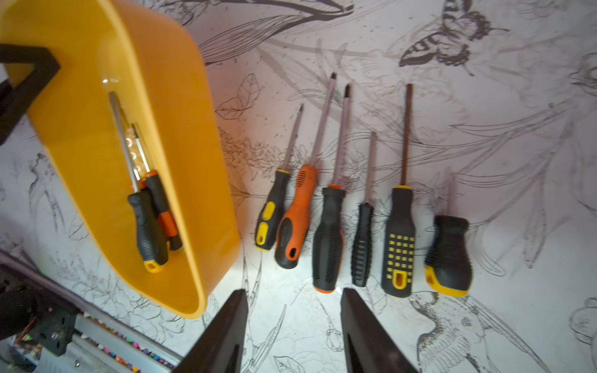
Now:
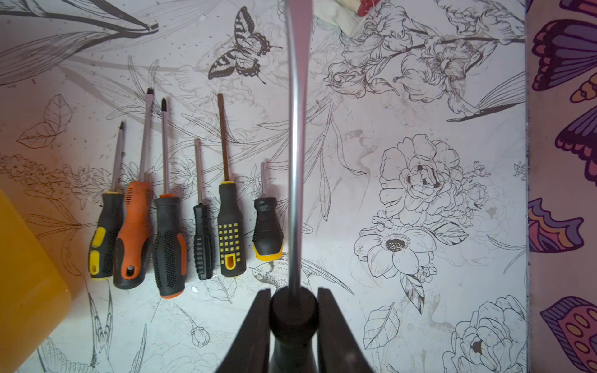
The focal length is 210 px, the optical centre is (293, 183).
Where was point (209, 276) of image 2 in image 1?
[364, 284]
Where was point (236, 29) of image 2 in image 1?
[446, 8]
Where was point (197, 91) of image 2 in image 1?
[383, 79]
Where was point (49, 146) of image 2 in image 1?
[237, 119]
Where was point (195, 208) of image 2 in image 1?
[361, 207]
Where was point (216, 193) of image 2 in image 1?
[384, 196]
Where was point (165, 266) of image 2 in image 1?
[327, 260]
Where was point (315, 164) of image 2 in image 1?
[528, 189]
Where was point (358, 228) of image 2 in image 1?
[584, 294]
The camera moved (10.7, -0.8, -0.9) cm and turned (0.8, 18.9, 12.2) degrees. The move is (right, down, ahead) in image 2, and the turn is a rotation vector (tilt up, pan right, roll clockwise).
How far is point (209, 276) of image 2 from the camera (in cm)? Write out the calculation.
Match in image 1: (364, 284)
Lens distortion: small
Without the rotation = (364, 284) rotated by (-0.8, -18.9, -12.2) degrees = (311, 272)
Parallax in x = 311 − 209 = 102 px
Pixels from centre = 311 − 293 = 18 px
Depth = (focal length × move right − pixels from centre × move ahead) ÷ parallax = (210 × 10.7 − 18 × (-0.9)) ÷ 102 = (2247 − (-16.2)) ÷ 102 = 2263.2 ÷ 102 = 22.2 cm
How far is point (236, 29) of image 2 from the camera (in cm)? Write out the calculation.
Match in image 1: (446, 8)
Lens distortion: small, but non-square pixels can throw off triangulation
Depth ≈ 25.0 cm
